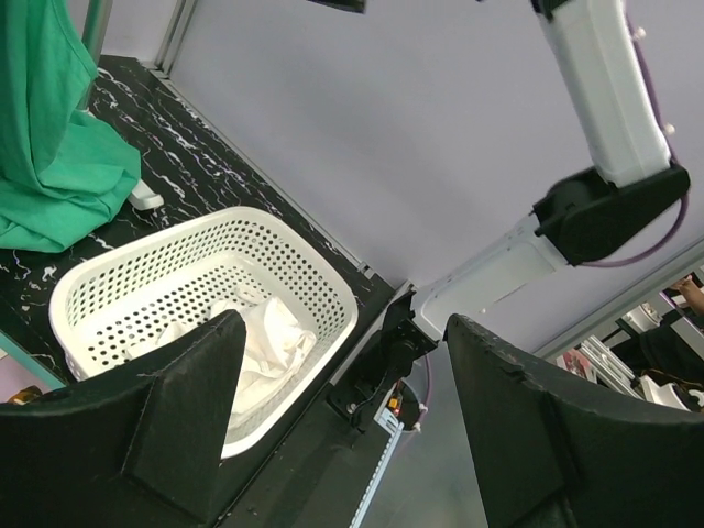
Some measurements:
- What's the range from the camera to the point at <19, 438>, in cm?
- 4.7 cm
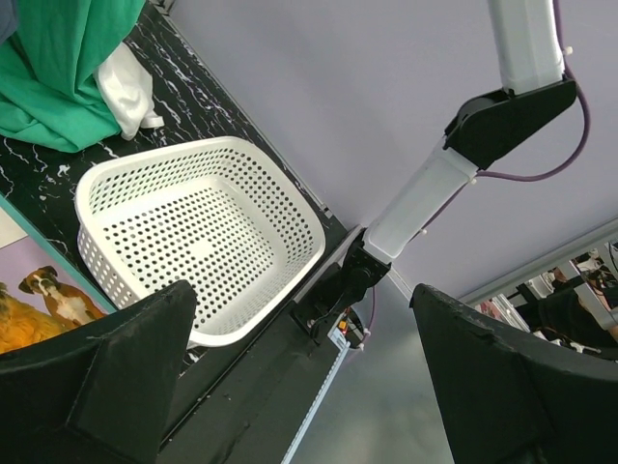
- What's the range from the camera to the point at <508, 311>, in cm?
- 130.0 cm
